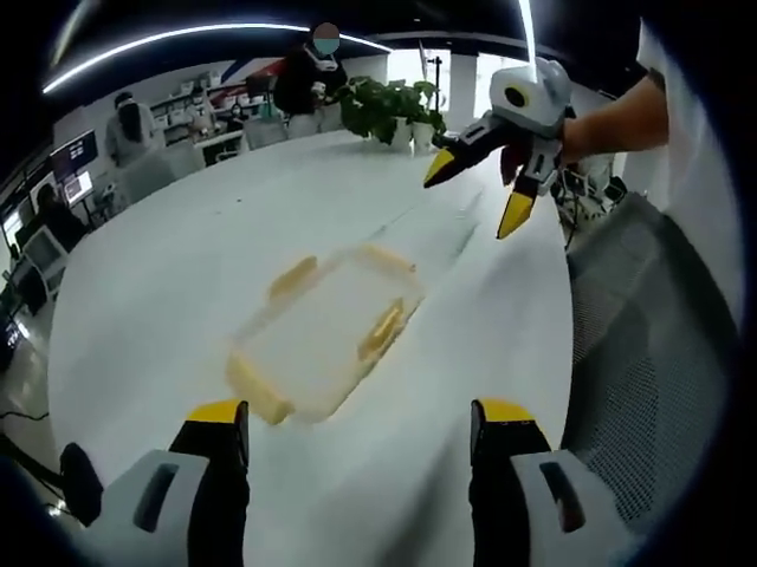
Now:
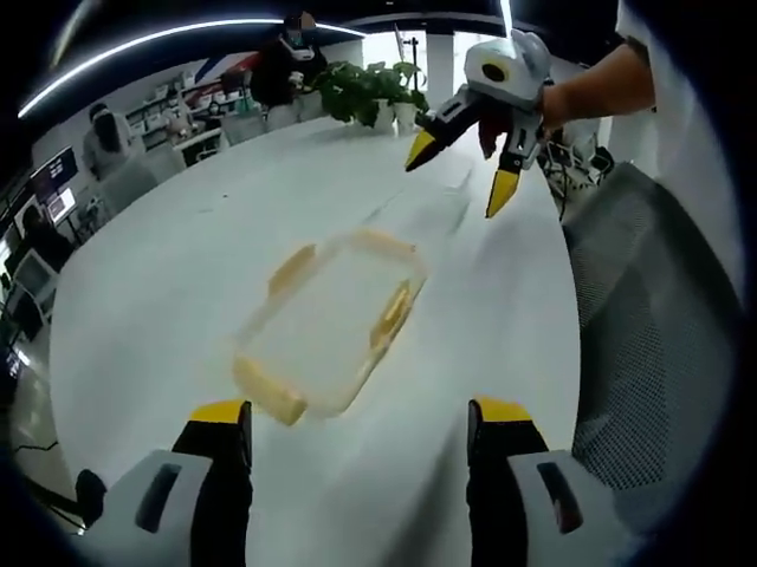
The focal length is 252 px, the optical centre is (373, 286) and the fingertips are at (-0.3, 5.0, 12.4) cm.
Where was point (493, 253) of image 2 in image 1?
[495, 277]
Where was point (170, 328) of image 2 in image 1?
[172, 323]
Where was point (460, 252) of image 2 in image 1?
[463, 273]
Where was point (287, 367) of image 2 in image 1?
[279, 371]
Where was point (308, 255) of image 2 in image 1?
[310, 266]
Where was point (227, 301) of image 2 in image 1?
[229, 302]
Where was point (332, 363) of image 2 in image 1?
[322, 371]
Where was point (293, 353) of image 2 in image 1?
[286, 358]
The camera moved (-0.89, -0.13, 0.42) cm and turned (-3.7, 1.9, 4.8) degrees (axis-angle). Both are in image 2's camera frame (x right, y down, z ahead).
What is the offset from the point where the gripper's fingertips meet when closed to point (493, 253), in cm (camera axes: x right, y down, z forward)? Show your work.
In image 1: (495, 277)
Lens distortion: small
Without the rotation = (495, 277) rotated by (3.7, -1.9, -4.8) degrees = (484, 251)
Shift in x = 484 − 493 = -9 px, too small to triangulate
Depth ≈ 26.7 cm
Right of the camera ≈ 14.0 cm
Down from the camera ≈ -3.8 cm
Offset = (right, down, depth) − fingertips = (14.0, -3.8, 26.7) − (-0.3, 5.0, 12.4) = (14.3, -8.8, 14.3) cm
Between the fingers? no
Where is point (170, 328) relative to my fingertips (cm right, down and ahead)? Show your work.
In image 1: (172, 323)
Lens distortion: too large to triangulate
Depth ≈ 19.9 cm
Right of the camera ≈ -21.5 cm
Down from the camera ≈ 4.5 cm
Offset = (right, down, depth) − fingertips = (-21.5, 4.5, 19.9) − (-0.3, 5.0, 12.4) = (-21.2, -0.5, 7.5) cm
Between the fingers? no
